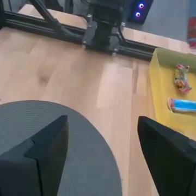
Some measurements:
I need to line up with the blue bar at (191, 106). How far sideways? 267 mm right
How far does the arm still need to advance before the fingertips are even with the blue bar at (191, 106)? 335 mm
